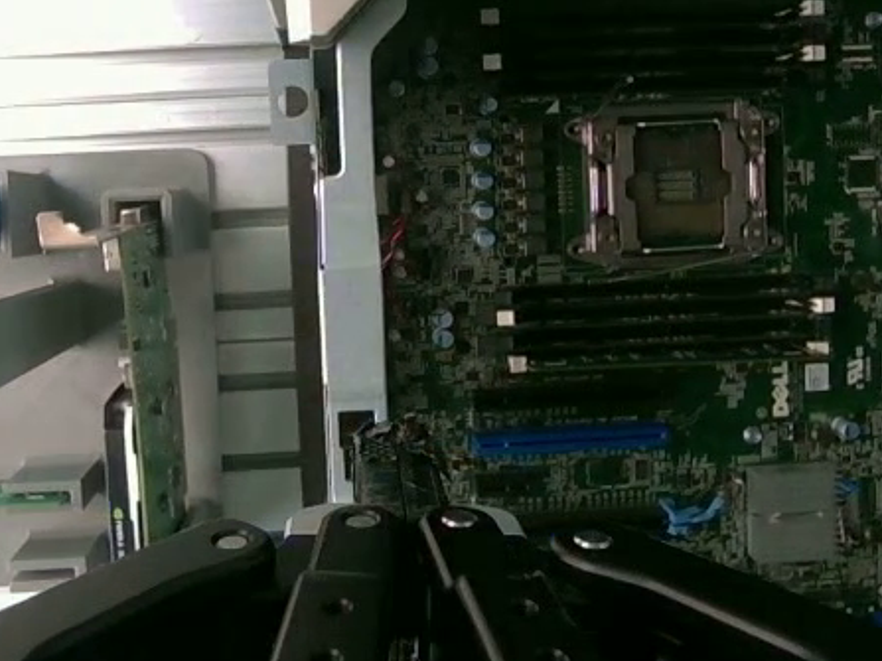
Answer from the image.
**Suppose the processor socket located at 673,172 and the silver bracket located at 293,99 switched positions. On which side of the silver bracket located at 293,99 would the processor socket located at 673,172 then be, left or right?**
Left.

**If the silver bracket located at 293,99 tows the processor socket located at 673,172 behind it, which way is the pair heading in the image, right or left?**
Left.

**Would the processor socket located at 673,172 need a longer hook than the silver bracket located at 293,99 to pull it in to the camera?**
Yes.

